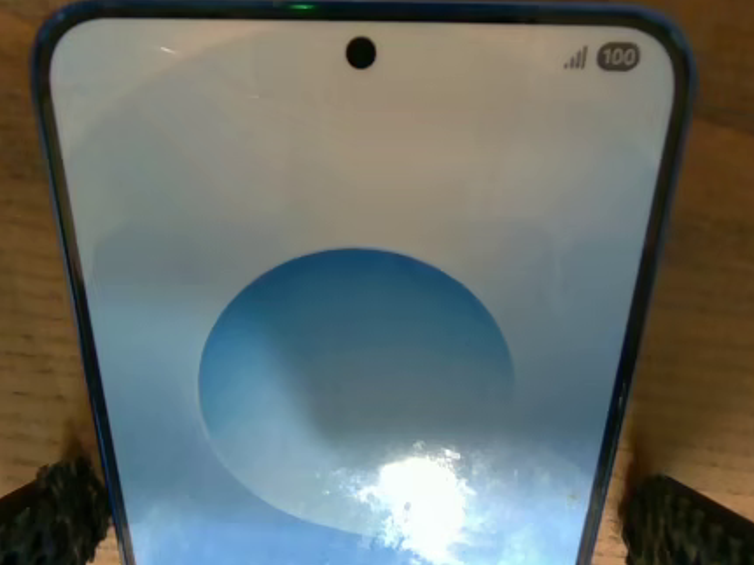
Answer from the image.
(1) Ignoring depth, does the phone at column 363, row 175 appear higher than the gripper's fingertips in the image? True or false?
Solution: true
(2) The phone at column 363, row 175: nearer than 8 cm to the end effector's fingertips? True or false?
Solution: true
